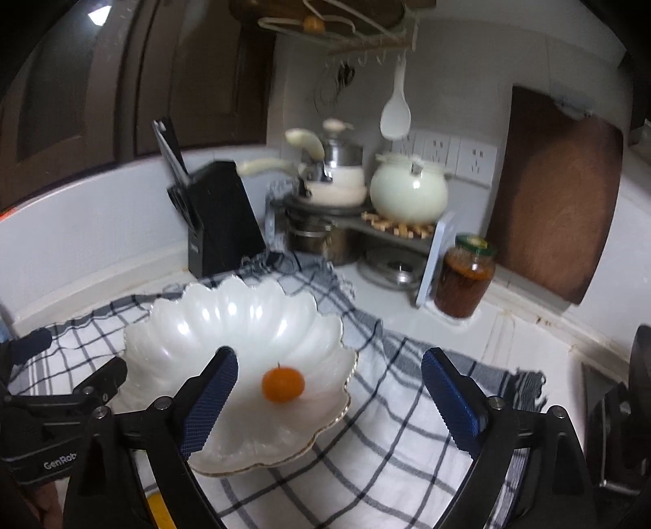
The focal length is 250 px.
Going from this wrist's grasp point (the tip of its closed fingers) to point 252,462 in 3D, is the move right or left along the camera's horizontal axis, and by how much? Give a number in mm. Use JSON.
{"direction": "left", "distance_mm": 63}

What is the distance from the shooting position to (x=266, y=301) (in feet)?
1.173

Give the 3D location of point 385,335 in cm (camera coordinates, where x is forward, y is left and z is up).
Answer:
(36.7, -8.6, -8.5)

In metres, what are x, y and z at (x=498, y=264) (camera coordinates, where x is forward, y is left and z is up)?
(0.443, -0.357, 0.033)

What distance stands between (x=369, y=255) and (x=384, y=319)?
0.507 feet

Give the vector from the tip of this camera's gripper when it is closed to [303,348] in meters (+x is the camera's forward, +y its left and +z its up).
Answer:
(0.196, 0.035, -0.054)

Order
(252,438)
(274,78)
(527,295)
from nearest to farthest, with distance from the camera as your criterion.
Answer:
1. (252,438)
2. (527,295)
3. (274,78)

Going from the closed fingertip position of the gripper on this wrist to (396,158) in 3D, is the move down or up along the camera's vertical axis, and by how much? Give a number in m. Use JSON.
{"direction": "up", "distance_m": 0.256}

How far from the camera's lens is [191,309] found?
326mm

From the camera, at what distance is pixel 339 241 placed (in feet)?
1.751

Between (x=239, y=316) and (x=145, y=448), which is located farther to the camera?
(x=239, y=316)

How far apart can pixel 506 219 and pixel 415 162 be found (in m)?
0.225

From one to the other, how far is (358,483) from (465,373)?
22.0 cm

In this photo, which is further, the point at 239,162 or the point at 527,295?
the point at 239,162

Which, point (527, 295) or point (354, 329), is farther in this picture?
point (527, 295)

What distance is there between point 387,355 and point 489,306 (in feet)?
1.036

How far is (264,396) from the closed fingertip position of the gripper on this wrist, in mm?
185

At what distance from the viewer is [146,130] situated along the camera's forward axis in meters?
0.361

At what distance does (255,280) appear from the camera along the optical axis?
48.0 centimetres

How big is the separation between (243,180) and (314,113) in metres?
0.277

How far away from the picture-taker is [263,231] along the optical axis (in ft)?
1.960

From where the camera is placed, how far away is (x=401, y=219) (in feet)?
1.469

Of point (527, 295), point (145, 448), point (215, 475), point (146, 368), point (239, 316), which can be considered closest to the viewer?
point (145, 448)

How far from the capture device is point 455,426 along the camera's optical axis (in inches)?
2.74

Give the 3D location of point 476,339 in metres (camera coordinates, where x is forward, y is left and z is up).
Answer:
(0.387, -0.266, -0.108)

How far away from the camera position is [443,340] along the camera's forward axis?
0.386 meters

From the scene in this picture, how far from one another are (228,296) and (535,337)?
59.5cm
